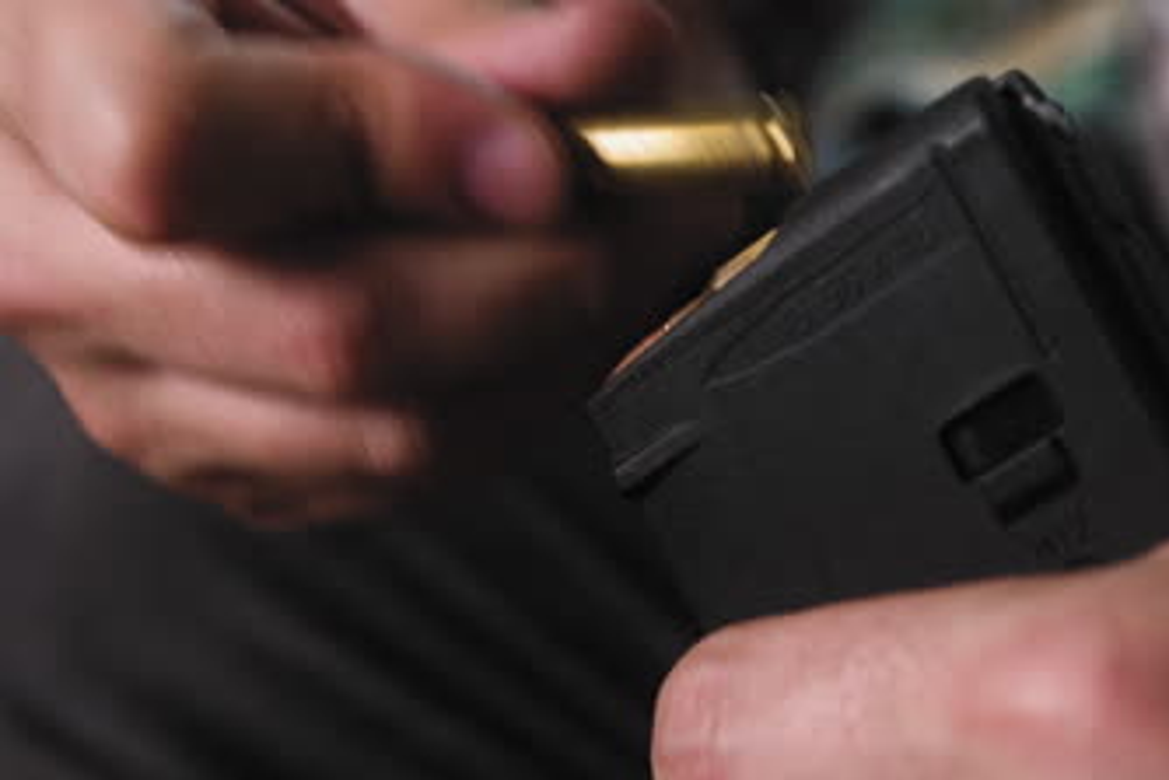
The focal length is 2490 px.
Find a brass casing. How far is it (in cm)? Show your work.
Pixel: (698, 152)
Edges: (572, 141), (810, 152)
Span in pixels = sqrt((810 - 572)^2 + (152 - 141)^2) = 238 px
Physical span ≈ 2.8 cm
Distance from the camera = focal length * physical span / span in pixels = 2490 * 2.8 / 238 = 29.3 cm
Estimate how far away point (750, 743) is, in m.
0.261
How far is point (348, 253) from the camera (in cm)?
28.8
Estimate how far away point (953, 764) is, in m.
0.251
